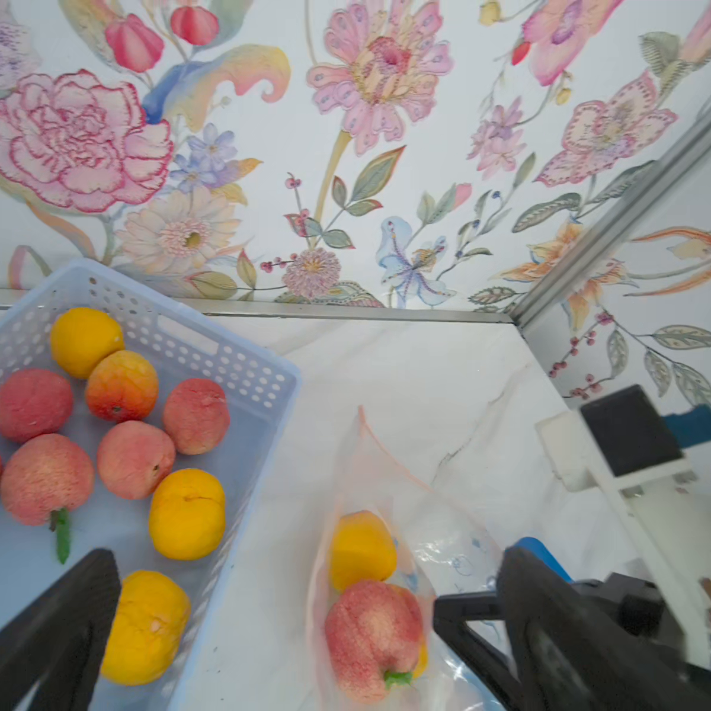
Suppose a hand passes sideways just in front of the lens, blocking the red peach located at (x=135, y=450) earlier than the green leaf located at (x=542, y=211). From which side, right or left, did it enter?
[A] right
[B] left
[B] left
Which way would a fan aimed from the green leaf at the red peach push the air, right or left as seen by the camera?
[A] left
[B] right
[A] left
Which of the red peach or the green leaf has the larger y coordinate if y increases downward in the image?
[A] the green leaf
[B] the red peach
[B] the red peach
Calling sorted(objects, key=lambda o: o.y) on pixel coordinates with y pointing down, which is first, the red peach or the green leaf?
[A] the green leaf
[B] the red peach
[A] the green leaf
